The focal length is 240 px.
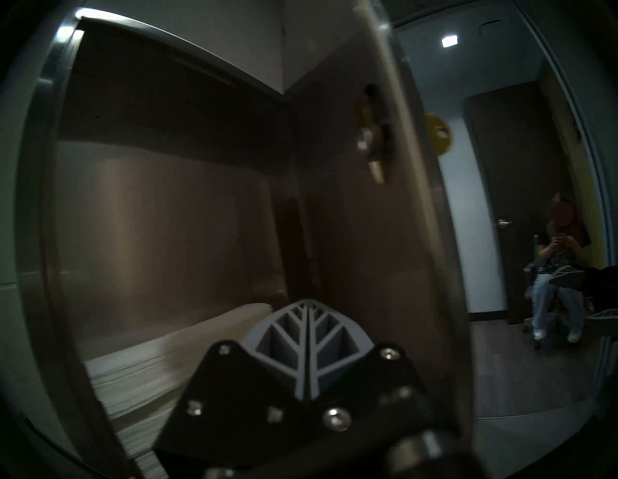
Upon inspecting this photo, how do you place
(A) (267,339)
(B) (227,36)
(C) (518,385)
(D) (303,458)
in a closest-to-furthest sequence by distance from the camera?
1. (D) (303,458)
2. (A) (267,339)
3. (B) (227,36)
4. (C) (518,385)

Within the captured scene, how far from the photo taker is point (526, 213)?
5.436ft

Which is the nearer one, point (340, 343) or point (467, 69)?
point (340, 343)

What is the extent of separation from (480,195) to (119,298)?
2.435 metres

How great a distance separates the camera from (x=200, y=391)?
6.1 centimetres

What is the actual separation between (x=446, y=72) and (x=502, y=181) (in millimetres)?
1041

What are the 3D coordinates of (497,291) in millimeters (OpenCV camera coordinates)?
(1719, 460, 1923)

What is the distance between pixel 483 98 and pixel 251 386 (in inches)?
99.51

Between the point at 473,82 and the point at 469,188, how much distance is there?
3.068 ft

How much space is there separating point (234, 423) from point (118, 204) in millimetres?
308

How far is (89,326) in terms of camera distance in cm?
20.6

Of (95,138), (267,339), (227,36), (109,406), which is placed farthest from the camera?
(227,36)

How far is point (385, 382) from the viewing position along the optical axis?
63 millimetres

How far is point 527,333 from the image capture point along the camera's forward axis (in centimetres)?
160.8

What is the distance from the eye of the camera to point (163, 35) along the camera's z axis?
23.8 cm

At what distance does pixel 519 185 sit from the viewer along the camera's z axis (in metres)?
1.657

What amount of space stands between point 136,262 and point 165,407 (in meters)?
0.169

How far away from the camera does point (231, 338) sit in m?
0.296

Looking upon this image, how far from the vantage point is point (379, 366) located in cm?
7.0

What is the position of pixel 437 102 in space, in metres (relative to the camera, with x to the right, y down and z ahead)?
(1.177, -1.257, 1.948)

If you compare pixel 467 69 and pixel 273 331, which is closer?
pixel 273 331

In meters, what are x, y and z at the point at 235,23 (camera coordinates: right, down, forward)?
(-0.142, -0.419, 0.379)

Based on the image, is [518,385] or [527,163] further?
[527,163]
